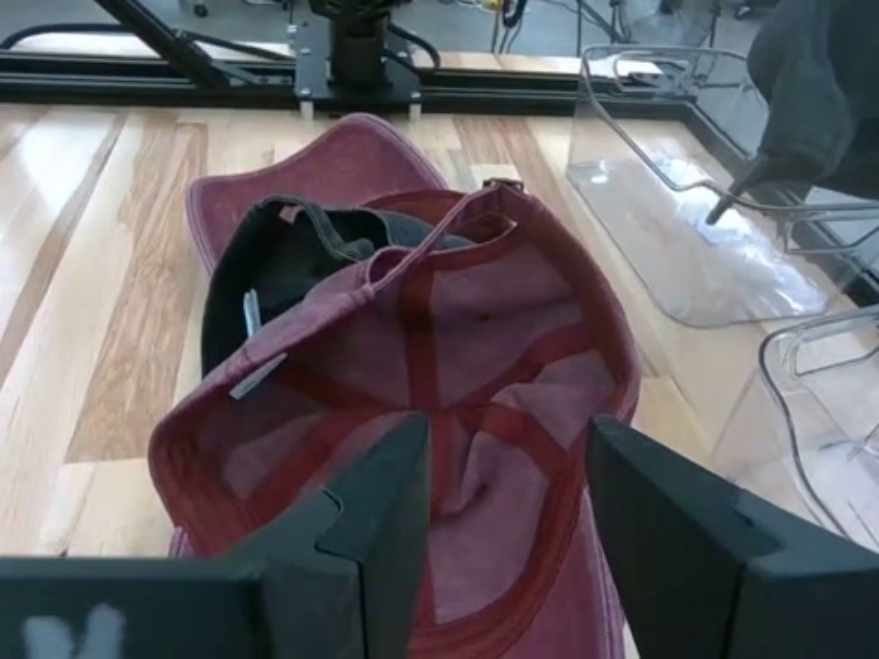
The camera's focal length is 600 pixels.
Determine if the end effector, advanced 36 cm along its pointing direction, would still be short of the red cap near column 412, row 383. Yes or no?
no

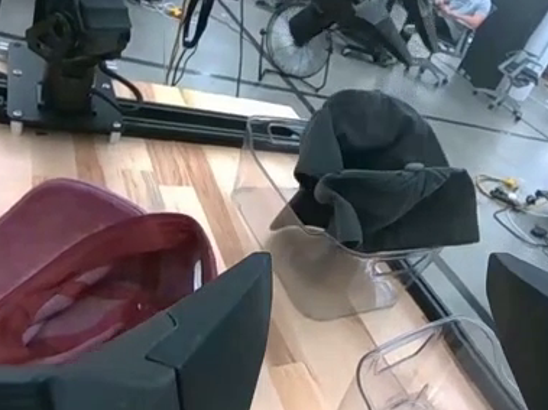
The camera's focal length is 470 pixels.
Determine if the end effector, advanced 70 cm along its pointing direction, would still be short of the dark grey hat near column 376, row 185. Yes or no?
no

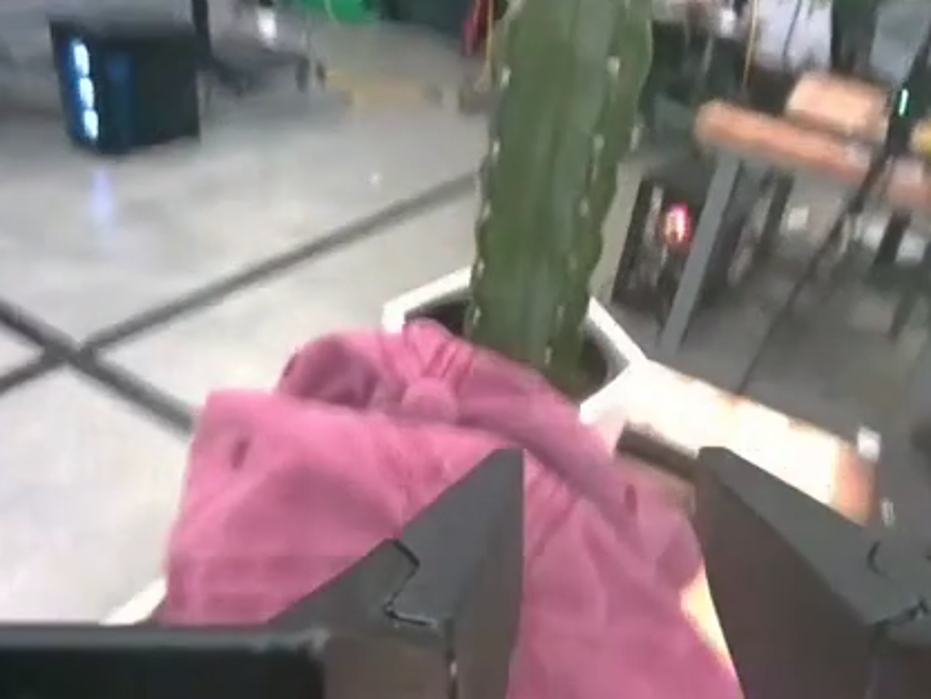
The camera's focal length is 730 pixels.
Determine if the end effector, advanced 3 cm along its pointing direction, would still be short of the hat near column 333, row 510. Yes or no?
yes

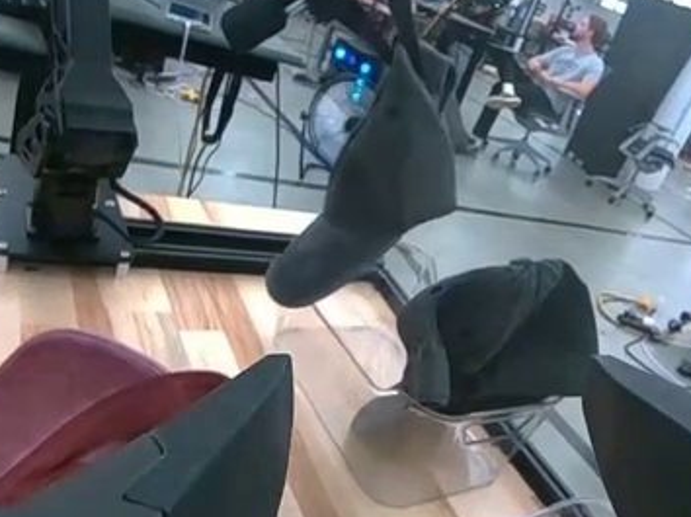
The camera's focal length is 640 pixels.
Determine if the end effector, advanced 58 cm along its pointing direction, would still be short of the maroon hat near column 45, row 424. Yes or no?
no

